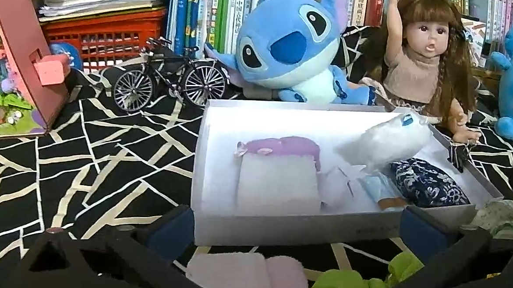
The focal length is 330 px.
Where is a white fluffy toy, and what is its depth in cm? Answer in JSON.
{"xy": [383, 140], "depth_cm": 32.8}
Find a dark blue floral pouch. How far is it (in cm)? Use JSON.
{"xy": [426, 188], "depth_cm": 28.5}
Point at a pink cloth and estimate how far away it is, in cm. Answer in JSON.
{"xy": [249, 276], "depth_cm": 16.5}
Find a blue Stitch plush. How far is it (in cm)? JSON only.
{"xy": [293, 50], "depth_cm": 40.9}
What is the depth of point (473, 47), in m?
0.597
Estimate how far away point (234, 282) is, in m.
0.158
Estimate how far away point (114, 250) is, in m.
0.074
